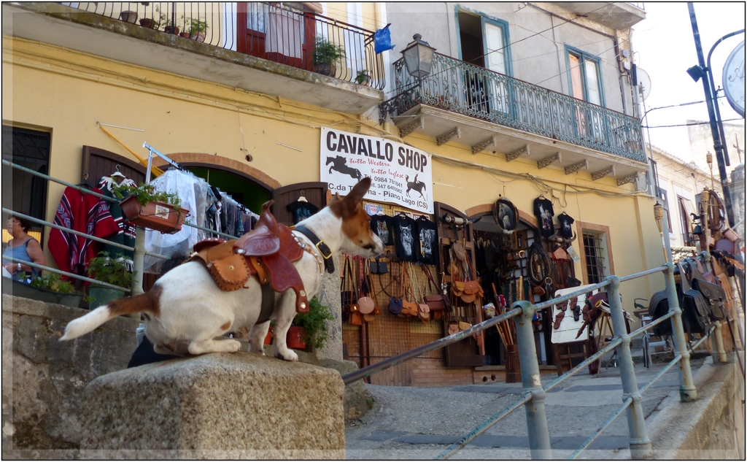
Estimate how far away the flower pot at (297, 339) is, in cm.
620.3
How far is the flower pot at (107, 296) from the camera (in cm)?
514.8
